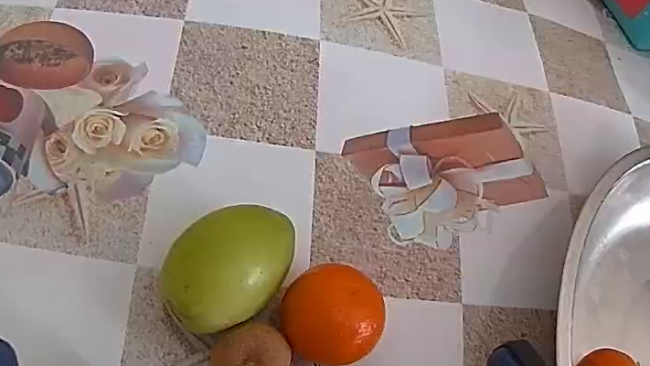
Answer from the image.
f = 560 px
Operator: Check whether the width of the orange seen at (330, 305) is under 6.5 cm.
Robot: Yes.
Operator: From this photo, how wide is the green fruit seen at (224, 267)?
Robot: 5.0 cm.
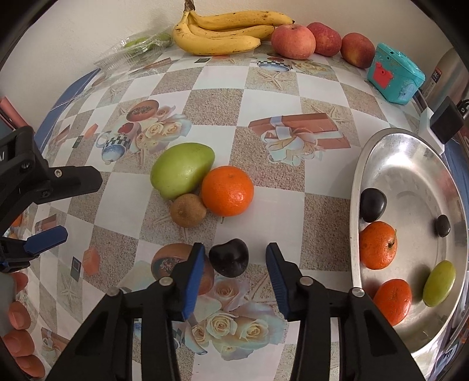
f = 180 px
Operator: Check whether the width of the small brown fruit seen at (188, 210) is under 5.1 cm.
Robot: Yes.
